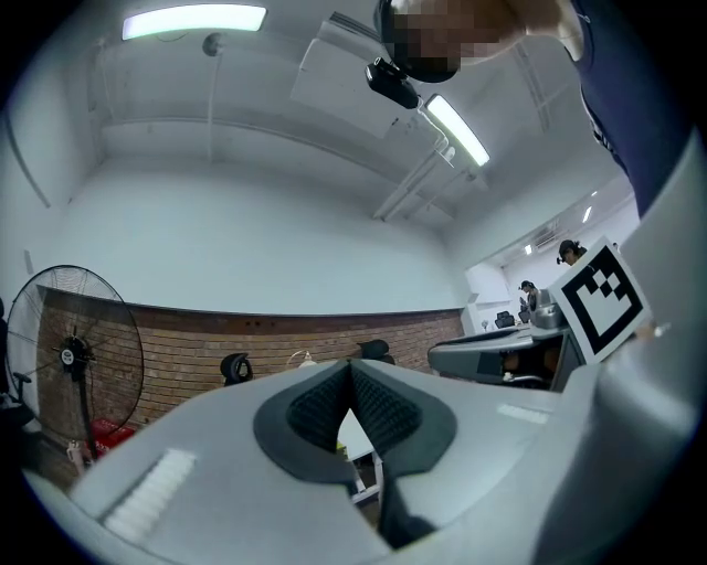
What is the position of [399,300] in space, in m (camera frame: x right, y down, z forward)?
(0.569, 0.234, 1.946)

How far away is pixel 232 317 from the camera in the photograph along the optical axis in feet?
3.654

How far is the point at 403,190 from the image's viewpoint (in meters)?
2.216

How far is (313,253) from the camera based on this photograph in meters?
1.585

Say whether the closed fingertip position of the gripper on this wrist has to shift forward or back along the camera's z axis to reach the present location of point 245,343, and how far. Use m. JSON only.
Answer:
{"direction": "forward", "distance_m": 0.985}

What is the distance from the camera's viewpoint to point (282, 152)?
1.579m

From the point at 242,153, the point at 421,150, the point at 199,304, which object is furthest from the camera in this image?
the point at 421,150

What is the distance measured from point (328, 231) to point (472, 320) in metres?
2.966

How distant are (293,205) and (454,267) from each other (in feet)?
10.396

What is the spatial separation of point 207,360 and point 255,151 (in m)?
2.125

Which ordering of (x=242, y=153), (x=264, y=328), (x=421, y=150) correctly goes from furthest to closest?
(x=421, y=150)
(x=242, y=153)
(x=264, y=328)

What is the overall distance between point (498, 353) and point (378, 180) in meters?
2.617

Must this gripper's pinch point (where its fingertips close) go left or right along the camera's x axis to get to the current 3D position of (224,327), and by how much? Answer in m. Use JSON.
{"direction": "left", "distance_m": 0.957}

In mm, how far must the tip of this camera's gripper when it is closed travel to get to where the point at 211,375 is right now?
1393

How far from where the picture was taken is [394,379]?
0.267ft

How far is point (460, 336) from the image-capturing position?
2.651 meters

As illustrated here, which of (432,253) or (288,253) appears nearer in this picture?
(288,253)

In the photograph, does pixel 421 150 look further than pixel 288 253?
Yes

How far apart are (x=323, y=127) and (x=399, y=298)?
7.303 ft

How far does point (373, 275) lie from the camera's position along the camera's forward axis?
1.897 meters

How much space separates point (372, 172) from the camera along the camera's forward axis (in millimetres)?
2070

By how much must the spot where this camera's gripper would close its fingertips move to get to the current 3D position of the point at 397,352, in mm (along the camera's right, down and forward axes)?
(511, 763, 1677)

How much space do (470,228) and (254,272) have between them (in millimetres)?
3755

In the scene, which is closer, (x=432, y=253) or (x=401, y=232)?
(x=401, y=232)

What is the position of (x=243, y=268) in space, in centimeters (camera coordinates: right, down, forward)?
(-84.8, -9.8, 118.3)

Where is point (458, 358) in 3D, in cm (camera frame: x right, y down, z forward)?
(8.3, 6.0, 11.0)

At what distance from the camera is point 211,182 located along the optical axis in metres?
1.251
